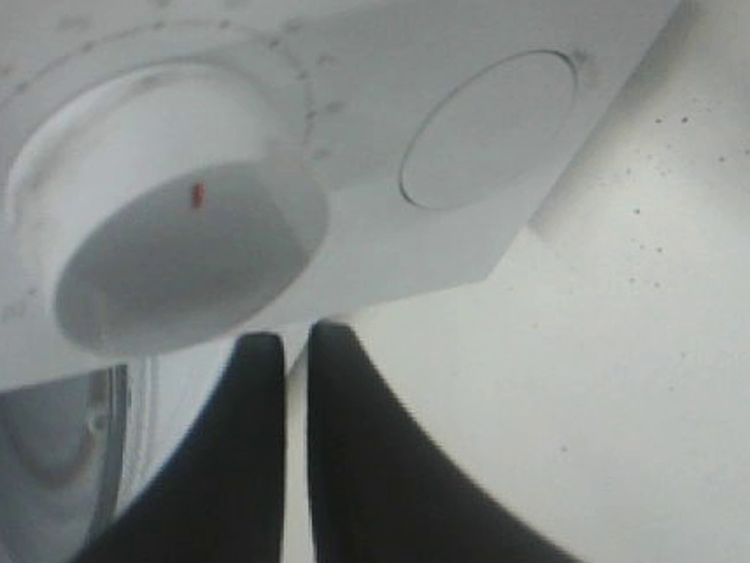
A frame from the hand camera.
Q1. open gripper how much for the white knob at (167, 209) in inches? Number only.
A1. 1.3

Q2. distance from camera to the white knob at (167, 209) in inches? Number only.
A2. 3.8

